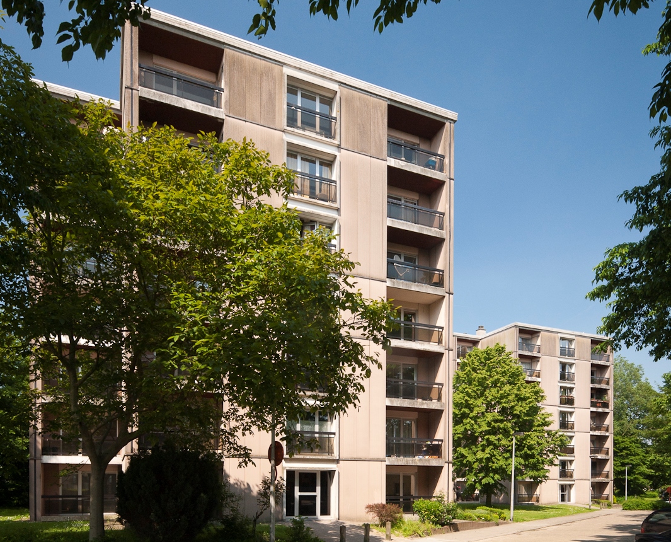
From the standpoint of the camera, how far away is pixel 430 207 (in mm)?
35781

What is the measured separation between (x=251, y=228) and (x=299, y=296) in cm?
246

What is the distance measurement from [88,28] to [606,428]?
71576 millimetres

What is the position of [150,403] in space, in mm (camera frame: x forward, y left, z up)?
(17500, 4990, -3556)

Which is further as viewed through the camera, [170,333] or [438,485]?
[438,485]

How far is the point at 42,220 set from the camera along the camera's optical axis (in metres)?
16.1

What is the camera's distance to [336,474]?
95.6 feet

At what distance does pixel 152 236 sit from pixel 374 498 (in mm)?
18029

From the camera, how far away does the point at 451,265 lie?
1344 inches

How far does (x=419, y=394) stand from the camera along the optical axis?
33344mm

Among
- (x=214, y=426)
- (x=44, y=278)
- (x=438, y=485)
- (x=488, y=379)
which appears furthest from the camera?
(x=488, y=379)

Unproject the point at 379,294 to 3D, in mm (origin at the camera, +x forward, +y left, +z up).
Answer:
(31250, -2122, -1137)

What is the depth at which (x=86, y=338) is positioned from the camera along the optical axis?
52.4 feet

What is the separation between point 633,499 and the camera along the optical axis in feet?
184

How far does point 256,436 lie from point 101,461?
387 inches

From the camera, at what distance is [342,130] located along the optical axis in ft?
104

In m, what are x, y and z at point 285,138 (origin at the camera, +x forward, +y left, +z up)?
(29.95, 2.30, 6.09)

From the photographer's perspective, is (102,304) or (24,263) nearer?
(24,263)

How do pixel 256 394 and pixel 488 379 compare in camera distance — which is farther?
pixel 488 379

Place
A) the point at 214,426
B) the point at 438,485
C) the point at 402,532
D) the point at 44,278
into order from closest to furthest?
the point at 44,278
the point at 214,426
the point at 402,532
the point at 438,485

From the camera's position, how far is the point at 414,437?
33.3 m

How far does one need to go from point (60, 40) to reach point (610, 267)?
18562mm

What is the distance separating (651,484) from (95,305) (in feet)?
233
